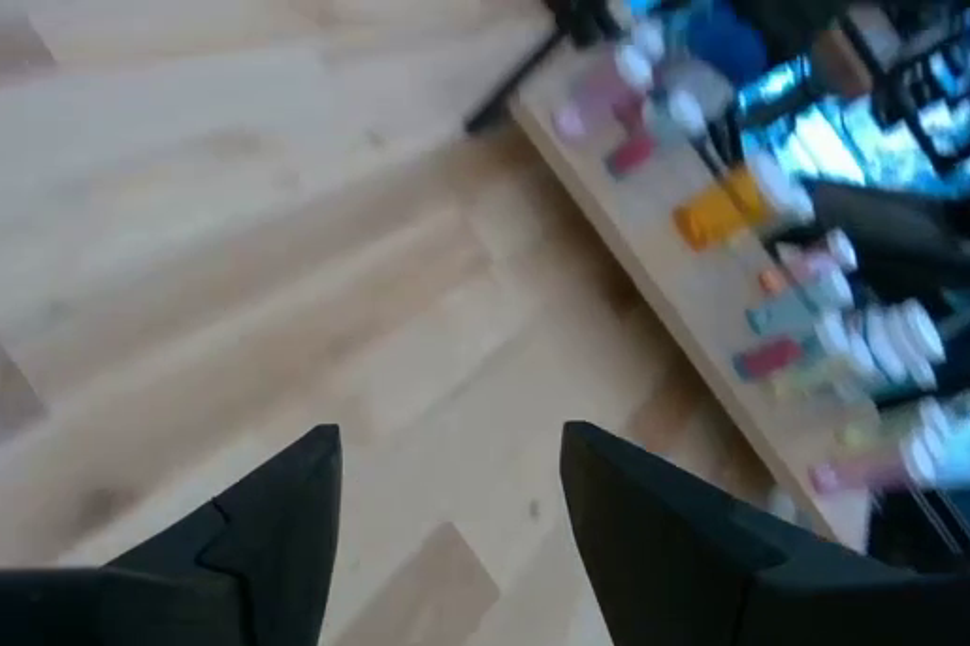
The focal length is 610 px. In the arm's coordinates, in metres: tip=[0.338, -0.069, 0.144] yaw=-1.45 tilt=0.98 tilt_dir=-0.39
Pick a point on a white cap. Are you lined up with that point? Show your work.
White cap: pixel (635, 68)
Where the gripper would land if it went straight down: (178, 550)
Error right in the picture ≈ 0.194 m
Error up in the picture ≈ 0.277 m
Picture right, in the arm's axes = (cos(yaw), sin(yaw)) = (cos(-1.45), sin(-1.45)) = (0.121, -0.993)
Picture up, in the arm's axes = (-sin(yaw), cos(yaw)) = (0.993, 0.121)
Move = error right × picture right + error up × picture up = 0.194 × (0.121, -0.993) + 0.277 × (0.993, 0.121) = (0.299, -0.159) m
New position = tip + move = (0.338, -0.069) + (0.299, -0.159) = (0.637, -0.228) m
Length of the move = √(0.299² + (-0.159)²) = 0.339 m
Lined up (within 0.02 m)? 0.339 ≥ 0.02, so no
